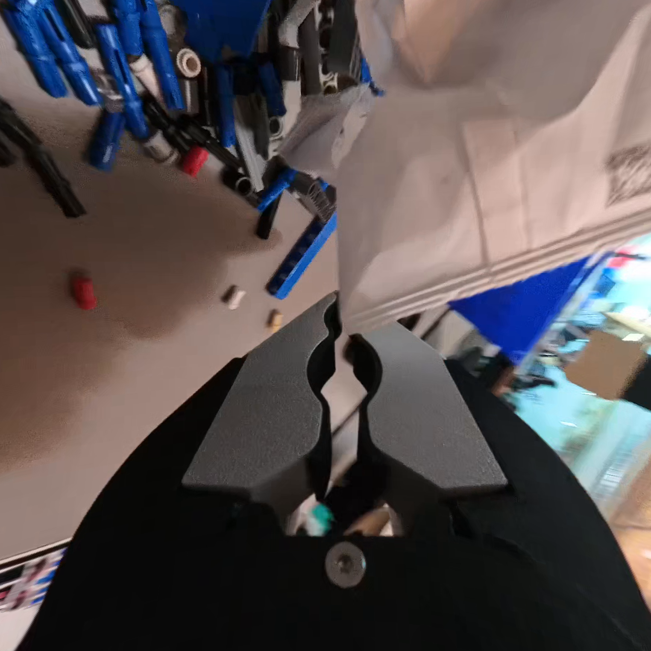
**Question:** Would you say the spot at (82, 406) sits under 82 millimetres away from the camera?
**Answer:** No

**Question:** how far between the spot at (474, 442) and the spot at (42, 112)
Measure in mm. Leave out the unit.
**Answer:** 126

**Question:** 75 millimetres — is the spot at (134, 195) closer than that to the camera?
**Answer:** No

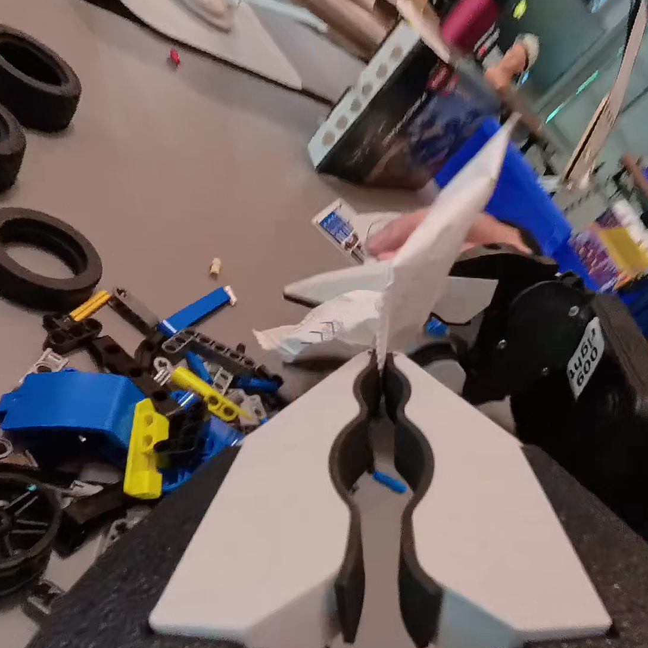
**Question:** Would you say the spot at (458, 423) sits under 170 millimetres away from the camera?
**Answer:** Yes

**Question:** how far between the spot at (634, 189) and the spot at (569, 595)
Measure in mm. Leave out the unit.
**Answer:** 3539

**Question:** 2000 millimetres — is the spot at (634, 189) closer than that to the camera?
**Answer:** No

